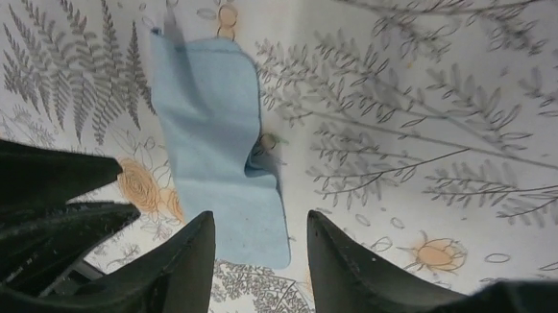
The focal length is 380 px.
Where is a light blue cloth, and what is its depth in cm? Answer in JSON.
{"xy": [205, 84], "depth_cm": 18.5}
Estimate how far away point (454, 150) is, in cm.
13.9
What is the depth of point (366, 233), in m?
0.175
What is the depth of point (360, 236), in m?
0.177
